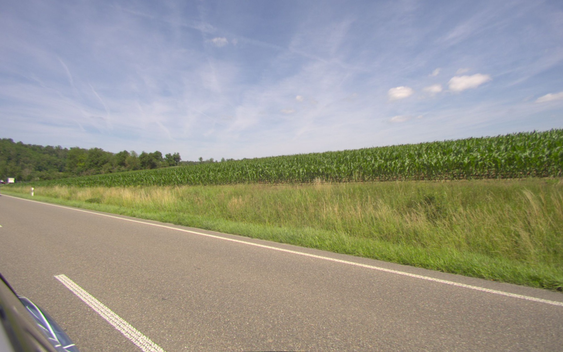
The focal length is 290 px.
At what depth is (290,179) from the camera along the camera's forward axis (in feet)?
47.3

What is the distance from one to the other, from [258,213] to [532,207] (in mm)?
7580

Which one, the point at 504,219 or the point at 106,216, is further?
the point at 106,216

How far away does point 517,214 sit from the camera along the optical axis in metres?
6.65

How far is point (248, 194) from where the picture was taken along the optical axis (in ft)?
43.7

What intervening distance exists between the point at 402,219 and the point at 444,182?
2185mm

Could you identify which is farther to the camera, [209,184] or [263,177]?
[209,184]

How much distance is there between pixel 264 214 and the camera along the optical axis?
10.7 m

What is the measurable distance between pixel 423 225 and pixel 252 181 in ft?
33.8

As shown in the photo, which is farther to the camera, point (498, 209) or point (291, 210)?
point (291, 210)

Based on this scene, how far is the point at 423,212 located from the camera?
7907mm

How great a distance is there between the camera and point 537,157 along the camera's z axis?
355 inches

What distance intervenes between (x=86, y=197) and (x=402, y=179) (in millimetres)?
23514

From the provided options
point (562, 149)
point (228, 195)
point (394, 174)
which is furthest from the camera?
point (228, 195)

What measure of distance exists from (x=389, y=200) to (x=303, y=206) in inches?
113

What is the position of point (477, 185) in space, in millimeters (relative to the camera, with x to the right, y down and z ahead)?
(5648, 282, 8240)

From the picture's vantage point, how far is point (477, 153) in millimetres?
10124

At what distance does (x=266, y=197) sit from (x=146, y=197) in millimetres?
9956

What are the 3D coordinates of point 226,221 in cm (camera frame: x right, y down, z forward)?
(-194, 172, 1127)

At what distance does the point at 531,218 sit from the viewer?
6255 mm

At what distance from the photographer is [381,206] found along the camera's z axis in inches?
347

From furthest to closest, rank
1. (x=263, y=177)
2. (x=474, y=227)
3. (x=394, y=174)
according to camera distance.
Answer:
(x=263, y=177) → (x=394, y=174) → (x=474, y=227)

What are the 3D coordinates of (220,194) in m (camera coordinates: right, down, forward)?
(-2.79, 0.92, 14.48)
